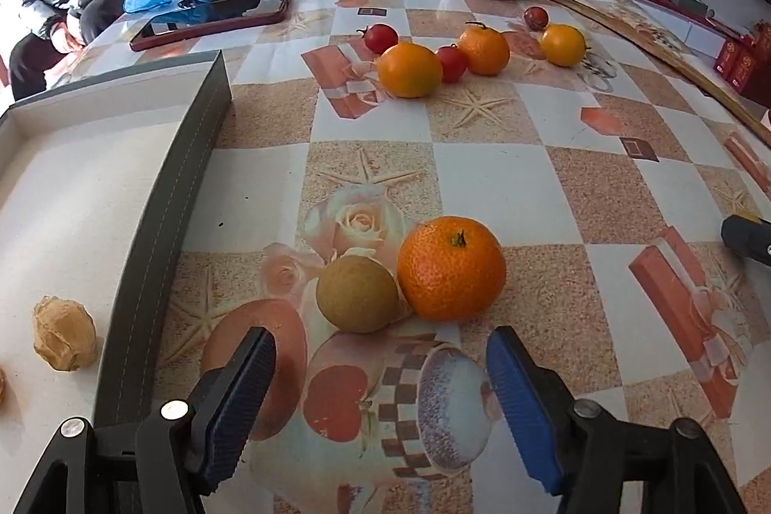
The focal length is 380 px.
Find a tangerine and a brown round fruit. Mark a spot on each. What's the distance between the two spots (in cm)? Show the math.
Tangerine: at (449, 264), depth ≈ 11.6 cm
Brown round fruit: at (356, 290), depth ≈ 11.8 cm
Gap across the image ≈ 3.0 cm
Depth gap = 11.8 − 11.6 = 0.2 cm
Straight-line distance = √(gap across the image² + depth gap²) = √(3.0² + 0.2²) = 3.0 cm
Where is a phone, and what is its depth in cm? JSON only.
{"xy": [264, 8], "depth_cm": 29.7}
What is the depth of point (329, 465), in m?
0.104
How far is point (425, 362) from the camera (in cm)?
12.5
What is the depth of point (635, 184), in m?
0.178
